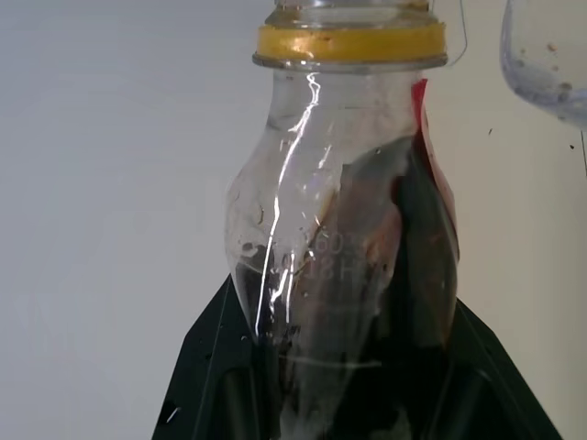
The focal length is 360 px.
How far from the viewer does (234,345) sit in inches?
2.56

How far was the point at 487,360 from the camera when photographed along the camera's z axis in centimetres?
6.6

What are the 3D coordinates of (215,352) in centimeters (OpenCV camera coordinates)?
(-1.4, 2.3, 6.3)

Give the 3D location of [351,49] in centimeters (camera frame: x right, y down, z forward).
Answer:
(0.9, -2.7, 5.7)

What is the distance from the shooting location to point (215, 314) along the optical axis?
2.68 inches

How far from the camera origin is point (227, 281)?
0.243 feet

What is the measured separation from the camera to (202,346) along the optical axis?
6.3 centimetres

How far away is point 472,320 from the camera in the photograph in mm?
78

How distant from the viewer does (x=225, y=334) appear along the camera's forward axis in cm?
6.6

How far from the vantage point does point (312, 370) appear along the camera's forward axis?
0.063m

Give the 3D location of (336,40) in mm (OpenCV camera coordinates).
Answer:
(7, -29, 57)

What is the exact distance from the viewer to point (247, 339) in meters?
0.066
